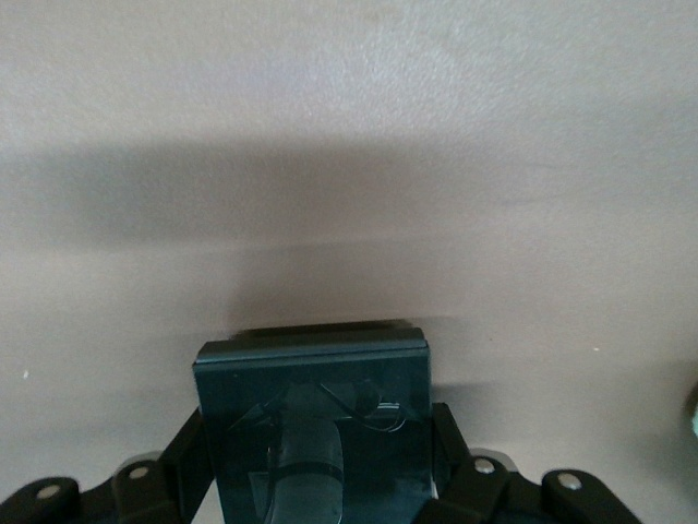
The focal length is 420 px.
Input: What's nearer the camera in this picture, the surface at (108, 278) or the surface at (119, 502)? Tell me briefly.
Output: I'd say the surface at (119, 502).
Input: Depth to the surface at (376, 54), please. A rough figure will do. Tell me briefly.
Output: About 119 millimeters from the camera.
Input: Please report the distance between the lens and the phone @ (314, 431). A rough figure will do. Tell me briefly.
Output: It's about 131 millimeters away.
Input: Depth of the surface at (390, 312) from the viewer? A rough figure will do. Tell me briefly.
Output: The camera is 144 millimeters from the surface at (390, 312).
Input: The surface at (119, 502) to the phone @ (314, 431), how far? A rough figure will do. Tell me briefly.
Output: About 55 millimeters apart.
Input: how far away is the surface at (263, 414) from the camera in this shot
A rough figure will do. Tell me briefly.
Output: 130 millimeters from the camera.
